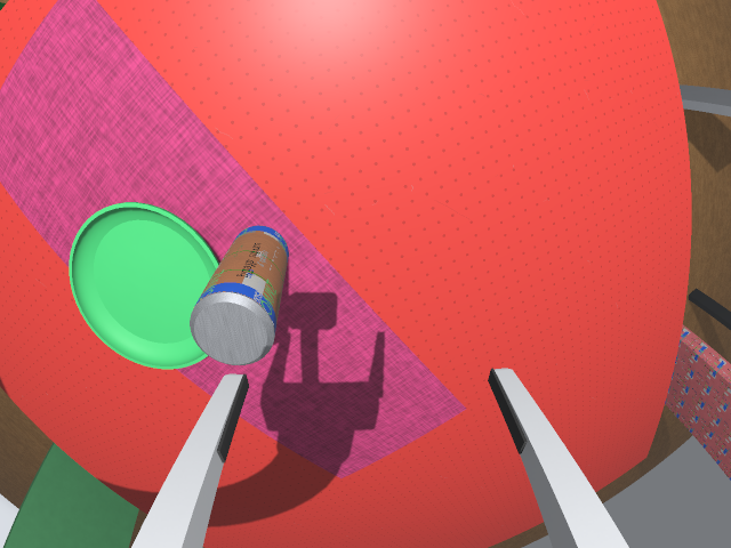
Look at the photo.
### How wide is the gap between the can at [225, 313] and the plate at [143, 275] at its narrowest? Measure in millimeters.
8 mm

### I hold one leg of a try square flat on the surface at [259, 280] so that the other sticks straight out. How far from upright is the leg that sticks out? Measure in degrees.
90°

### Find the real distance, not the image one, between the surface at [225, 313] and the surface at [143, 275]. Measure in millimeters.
184 mm

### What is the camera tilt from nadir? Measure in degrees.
26°

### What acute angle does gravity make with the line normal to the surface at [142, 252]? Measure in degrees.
0°

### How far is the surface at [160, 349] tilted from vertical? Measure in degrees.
59°

